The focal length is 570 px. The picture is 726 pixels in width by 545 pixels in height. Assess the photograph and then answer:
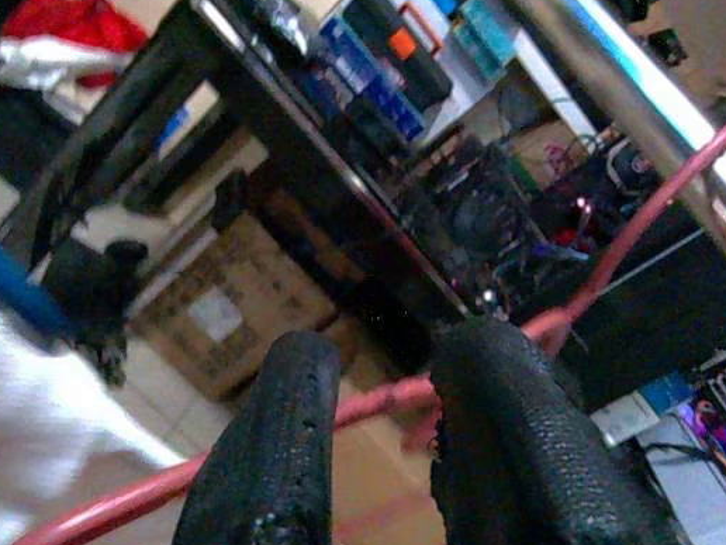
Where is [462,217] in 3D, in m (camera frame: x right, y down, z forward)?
(0.169, -0.095, 1.004)

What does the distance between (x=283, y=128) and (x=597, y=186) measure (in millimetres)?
681

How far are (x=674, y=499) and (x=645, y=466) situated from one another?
7.7 cm

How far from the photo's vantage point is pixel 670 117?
18.3 centimetres

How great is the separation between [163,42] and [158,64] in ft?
0.10

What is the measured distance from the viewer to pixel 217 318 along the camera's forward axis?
3.973 feet

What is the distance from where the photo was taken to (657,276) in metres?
0.80

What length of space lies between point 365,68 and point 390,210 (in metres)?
0.44

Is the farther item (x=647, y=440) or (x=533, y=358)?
(x=647, y=440)

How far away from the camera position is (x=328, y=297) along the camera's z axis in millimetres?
1197

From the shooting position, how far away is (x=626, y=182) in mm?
1132

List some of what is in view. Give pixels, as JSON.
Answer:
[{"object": "pink wire", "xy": [383, 396]}]

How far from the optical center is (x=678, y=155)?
0.597 ft

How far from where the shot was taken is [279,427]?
0.07 metres

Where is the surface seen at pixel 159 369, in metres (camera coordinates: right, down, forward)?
(-0.452, 0.215, 1.234)

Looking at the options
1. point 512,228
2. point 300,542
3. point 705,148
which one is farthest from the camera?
point 512,228

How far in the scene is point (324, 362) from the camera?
3.44 inches

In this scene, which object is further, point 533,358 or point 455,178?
point 455,178
